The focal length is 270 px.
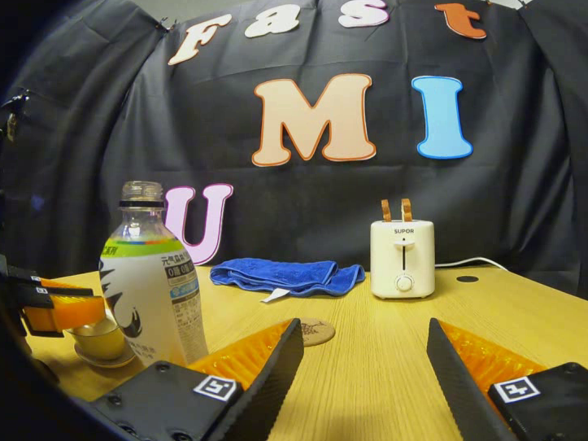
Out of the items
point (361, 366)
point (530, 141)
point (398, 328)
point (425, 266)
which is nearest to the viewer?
point (361, 366)

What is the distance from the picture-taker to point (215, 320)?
39.8cm

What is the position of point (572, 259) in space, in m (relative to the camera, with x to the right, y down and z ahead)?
(0.899, 0.170, 0.473)

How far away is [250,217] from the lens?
82.3 cm

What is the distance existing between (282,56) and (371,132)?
453mm

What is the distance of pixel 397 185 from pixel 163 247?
0.67 m

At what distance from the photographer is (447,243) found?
639 millimetres

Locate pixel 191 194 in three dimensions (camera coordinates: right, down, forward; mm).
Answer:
(-380, -101, 893)

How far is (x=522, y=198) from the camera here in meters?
0.55

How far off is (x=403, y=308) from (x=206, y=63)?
1143 millimetres

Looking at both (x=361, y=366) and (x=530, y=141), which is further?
(x=530, y=141)

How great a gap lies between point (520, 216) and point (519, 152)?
0.757 feet

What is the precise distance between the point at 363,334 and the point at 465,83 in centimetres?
83.6

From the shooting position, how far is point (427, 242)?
0.43 metres

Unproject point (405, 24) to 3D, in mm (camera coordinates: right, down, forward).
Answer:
(322, -796, 608)

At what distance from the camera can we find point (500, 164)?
21.99 inches

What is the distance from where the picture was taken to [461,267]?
2.061 feet

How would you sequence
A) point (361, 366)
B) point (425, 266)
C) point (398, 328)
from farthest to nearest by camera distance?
point (425, 266) > point (398, 328) > point (361, 366)

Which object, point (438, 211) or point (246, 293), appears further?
point (438, 211)

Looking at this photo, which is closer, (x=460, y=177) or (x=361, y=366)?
(x=361, y=366)

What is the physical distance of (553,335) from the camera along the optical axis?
17.7 cm

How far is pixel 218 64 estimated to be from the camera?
812mm

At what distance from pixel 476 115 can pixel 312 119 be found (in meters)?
0.51
